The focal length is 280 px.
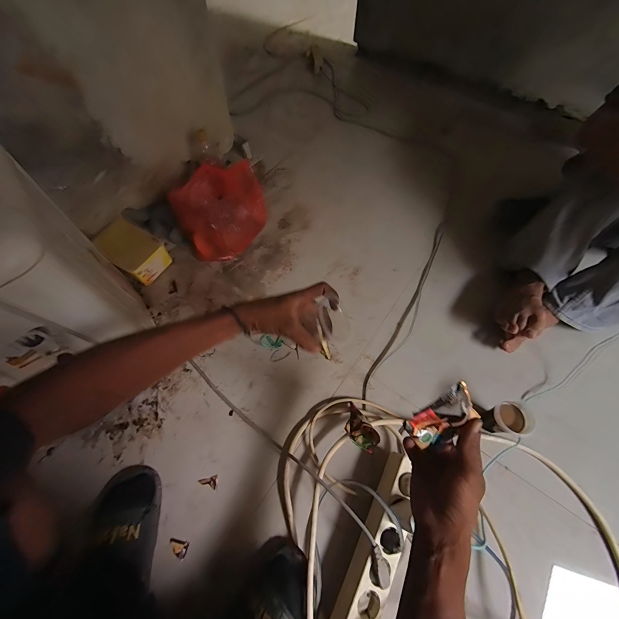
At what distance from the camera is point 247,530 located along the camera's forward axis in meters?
0.510

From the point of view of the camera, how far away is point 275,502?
0.532 m

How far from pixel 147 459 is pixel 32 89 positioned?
2.340ft

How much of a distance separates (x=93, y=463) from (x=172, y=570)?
251mm

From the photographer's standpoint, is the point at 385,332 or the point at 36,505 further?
the point at 385,332

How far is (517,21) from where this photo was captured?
1.085 m

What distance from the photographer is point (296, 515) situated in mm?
529

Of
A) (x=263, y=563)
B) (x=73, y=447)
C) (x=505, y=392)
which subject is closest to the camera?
(x=263, y=563)

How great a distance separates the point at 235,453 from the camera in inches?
22.60

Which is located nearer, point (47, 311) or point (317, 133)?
point (47, 311)

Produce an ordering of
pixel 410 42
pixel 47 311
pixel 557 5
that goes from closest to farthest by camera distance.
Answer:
1. pixel 47 311
2. pixel 557 5
3. pixel 410 42

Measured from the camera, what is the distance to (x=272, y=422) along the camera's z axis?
600 millimetres

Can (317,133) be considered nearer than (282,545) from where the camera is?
No

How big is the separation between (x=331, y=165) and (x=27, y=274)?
0.978 meters

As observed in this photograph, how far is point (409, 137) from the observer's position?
1.124 metres

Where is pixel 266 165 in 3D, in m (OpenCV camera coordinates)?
(-0.150, -0.501, 0.988)

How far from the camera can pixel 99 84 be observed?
571 mm

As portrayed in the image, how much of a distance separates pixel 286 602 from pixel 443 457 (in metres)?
0.360

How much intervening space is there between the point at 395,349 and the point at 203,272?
1.787 ft

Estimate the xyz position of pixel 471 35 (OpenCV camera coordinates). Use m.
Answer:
(0.681, -1.150, 1.194)

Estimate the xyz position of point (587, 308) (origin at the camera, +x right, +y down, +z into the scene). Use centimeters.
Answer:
(62.1, -0.1, 63.5)

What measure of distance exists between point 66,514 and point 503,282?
3.440 feet

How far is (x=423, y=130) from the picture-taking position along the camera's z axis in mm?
1115
